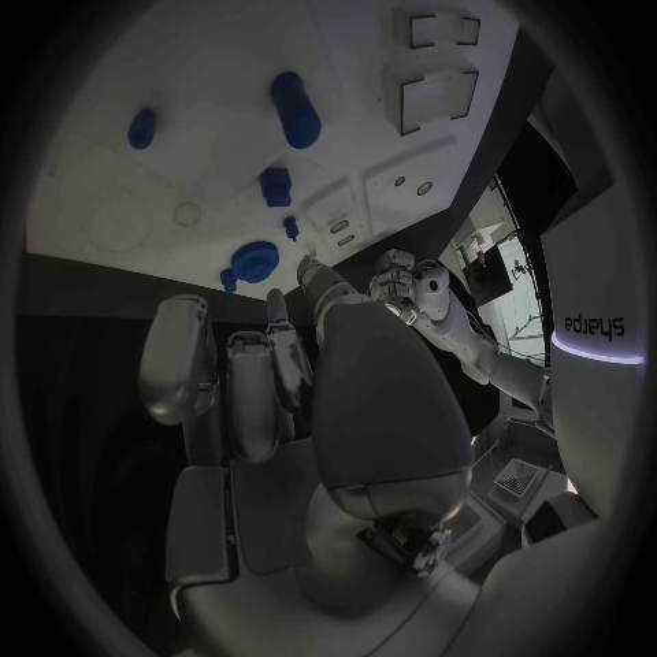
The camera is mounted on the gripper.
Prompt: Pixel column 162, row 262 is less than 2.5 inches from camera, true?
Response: No.

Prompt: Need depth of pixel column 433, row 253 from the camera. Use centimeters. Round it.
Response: I'd say 53 centimeters.

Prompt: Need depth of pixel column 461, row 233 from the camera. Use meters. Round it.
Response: Roughly 1.32 meters.

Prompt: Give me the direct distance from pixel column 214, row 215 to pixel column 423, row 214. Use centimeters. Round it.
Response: Estimated: 31 centimeters.

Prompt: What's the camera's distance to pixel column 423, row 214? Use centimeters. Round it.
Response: Estimated at 26 centimeters.

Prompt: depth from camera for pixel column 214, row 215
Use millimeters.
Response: Somewhere near 134 millimeters.

